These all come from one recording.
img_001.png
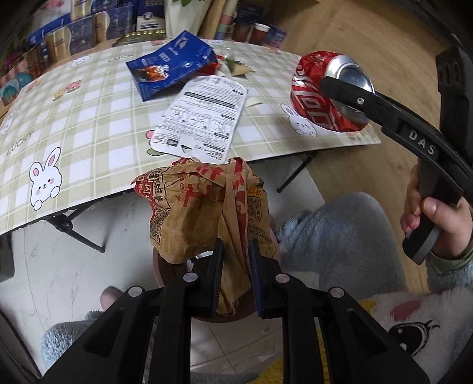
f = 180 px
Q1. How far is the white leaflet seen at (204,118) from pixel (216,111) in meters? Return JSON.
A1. {"value_m": 0.023}

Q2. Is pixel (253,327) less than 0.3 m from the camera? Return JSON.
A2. {"value": false}

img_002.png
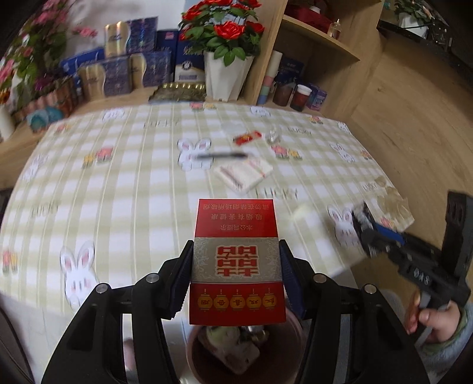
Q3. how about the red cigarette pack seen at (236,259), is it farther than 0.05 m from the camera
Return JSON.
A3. {"value": true}

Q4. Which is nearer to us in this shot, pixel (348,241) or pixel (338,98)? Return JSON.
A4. {"value": "pixel (348,241)"}

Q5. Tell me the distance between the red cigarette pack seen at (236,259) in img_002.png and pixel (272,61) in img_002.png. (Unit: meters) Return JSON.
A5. {"value_m": 0.669}

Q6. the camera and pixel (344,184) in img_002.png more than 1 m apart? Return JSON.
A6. {"value": false}

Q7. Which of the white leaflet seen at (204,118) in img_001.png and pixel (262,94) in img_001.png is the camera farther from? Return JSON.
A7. {"value": "pixel (262,94) in img_001.png"}

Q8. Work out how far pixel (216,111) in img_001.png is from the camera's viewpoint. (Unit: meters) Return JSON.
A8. {"value_m": 0.255}

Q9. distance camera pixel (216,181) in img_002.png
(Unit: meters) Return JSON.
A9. {"value_m": 0.327}

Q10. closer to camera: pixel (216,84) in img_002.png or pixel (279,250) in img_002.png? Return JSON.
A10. {"value": "pixel (279,250) in img_002.png"}

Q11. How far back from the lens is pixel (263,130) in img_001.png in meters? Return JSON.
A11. {"value_m": 0.297}

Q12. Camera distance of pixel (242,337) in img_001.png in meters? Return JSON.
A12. {"value_m": 0.550}

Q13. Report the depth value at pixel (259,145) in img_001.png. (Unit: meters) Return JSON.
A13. {"value_m": 0.278}

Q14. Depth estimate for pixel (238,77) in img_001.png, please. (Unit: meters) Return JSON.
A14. {"value_m": 0.364}

